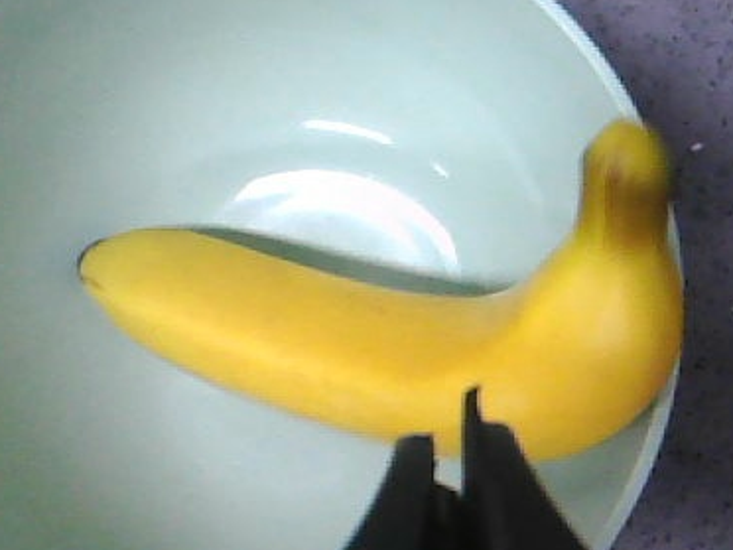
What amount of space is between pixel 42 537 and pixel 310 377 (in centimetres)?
7.9

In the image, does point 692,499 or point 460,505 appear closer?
point 460,505

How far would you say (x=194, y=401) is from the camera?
0.312 metres

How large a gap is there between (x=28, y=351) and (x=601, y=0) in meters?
0.214

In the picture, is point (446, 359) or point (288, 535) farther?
point (288, 535)

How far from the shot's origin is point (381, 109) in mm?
299

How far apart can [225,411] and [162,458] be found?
0.077 feet

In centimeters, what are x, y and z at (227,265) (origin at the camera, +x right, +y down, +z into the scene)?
(-3.9, -0.3, 27.9)

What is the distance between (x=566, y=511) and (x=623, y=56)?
0.164 metres

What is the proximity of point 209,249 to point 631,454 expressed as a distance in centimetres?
13.4

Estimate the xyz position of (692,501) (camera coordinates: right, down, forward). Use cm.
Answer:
(10.3, 7.1, 30.3)

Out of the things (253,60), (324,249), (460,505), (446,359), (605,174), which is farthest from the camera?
(324,249)

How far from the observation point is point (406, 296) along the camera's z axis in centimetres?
26.2

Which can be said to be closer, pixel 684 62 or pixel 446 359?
pixel 446 359

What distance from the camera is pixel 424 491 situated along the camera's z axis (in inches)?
3.81

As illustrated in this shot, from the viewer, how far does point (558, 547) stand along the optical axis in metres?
0.086

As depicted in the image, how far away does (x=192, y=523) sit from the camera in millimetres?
290

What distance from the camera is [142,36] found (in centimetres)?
27.3

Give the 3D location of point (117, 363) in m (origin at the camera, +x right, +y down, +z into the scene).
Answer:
(-0.076, 0.027, 0.306)

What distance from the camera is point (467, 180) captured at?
0.978 feet

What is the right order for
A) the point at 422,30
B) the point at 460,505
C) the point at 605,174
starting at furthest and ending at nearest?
the point at 422,30, the point at 605,174, the point at 460,505

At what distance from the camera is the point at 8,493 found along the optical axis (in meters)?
0.262

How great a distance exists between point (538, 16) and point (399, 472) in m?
0.156
